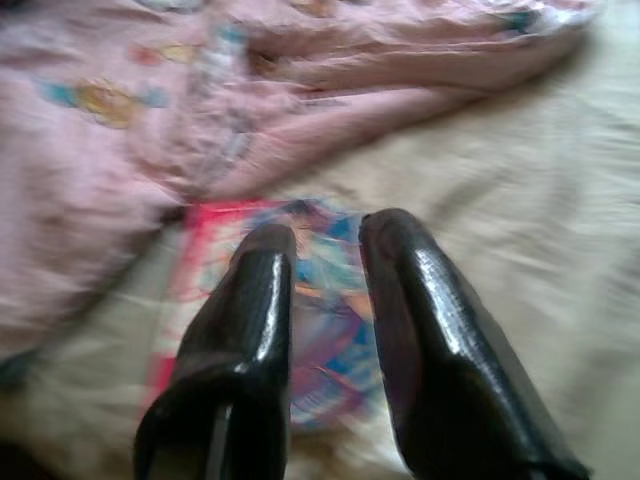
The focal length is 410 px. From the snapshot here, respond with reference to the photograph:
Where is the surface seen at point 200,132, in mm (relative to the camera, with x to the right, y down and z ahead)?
(-95, -83, 323)

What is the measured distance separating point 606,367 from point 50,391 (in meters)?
0.326

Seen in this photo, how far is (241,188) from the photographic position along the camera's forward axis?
31.9cm

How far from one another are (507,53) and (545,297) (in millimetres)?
264

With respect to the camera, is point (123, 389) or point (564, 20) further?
point (564, 20)

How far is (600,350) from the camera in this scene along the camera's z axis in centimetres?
22.6

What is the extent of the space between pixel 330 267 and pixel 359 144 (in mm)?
151

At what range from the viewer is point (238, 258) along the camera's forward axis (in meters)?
0.074

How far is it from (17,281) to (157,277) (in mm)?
81

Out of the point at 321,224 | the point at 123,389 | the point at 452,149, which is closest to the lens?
the point at 123,389

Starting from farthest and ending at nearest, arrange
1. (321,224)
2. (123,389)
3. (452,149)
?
(452,149) > (321,224) > (123,389)

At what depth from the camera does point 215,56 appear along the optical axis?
0.365m

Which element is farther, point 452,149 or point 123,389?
point 452,149

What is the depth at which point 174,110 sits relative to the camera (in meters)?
0.357

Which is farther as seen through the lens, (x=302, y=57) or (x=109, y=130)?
(x=302, y=57)

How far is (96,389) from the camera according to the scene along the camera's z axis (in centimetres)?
23.2

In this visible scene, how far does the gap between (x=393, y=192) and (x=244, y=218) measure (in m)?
0.122

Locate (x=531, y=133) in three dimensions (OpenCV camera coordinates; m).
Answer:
(0.204, -0.095, 0.369)

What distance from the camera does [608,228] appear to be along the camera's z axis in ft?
0.939

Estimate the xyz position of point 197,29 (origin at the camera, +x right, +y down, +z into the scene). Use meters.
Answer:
(-0.164, -0.283, 0.541)

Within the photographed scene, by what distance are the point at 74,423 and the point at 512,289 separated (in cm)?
28.1

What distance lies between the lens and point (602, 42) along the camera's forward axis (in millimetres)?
475

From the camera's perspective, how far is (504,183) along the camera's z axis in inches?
12.78
